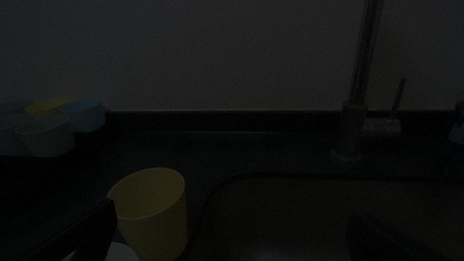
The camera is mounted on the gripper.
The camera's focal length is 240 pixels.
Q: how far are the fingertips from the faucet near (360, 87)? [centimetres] 32.2
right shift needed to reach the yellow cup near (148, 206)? no
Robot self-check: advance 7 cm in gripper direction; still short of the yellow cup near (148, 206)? yes
